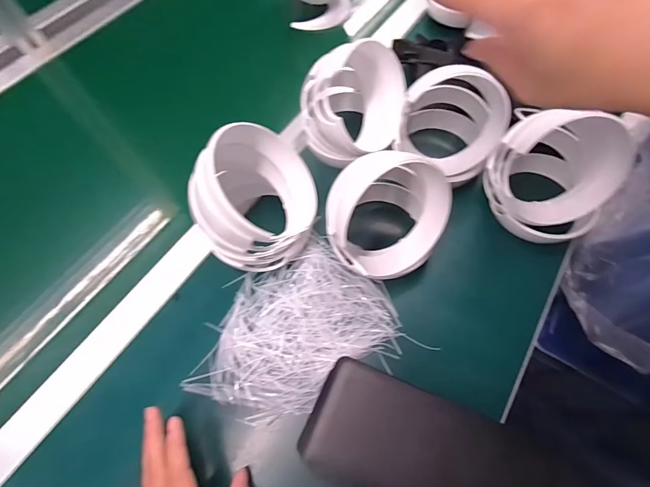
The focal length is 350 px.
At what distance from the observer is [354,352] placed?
1.119ft

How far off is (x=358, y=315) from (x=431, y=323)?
8.0 cm

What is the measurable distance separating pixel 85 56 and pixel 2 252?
0.37 meters

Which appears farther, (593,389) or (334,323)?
(593,389)

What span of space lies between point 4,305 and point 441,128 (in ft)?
2.52

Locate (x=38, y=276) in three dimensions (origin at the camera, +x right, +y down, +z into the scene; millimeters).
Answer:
(-531, 62, 675)

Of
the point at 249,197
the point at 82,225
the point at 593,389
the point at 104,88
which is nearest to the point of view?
the point at 249,197

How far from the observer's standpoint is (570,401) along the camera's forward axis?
58.7 cm

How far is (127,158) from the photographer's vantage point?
808mm

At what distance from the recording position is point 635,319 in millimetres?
316

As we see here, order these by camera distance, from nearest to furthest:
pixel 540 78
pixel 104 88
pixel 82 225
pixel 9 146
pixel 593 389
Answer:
pixel 540 78 < pixel 593 389 < pixel 9 146 < pixel 104 88 < pixel 82 225

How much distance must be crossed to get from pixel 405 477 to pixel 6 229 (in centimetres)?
74.6

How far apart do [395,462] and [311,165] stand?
1.181 feet

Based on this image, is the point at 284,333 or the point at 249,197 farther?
the point at 249,197

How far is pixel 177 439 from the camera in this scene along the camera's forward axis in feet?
0.91

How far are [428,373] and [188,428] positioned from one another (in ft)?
0.79

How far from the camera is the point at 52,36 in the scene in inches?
23.82

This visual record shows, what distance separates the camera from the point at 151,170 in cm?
84.6

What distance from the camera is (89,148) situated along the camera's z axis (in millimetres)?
749

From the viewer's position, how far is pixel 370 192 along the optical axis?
419 millimetres

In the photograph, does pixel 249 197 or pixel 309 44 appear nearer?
pixel 249 197

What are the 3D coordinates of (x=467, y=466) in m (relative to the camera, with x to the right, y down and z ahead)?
(0.093, 0.145, 0.219)

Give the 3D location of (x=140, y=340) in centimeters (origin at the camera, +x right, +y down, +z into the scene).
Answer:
(-19.3, 10.2, 37.5)
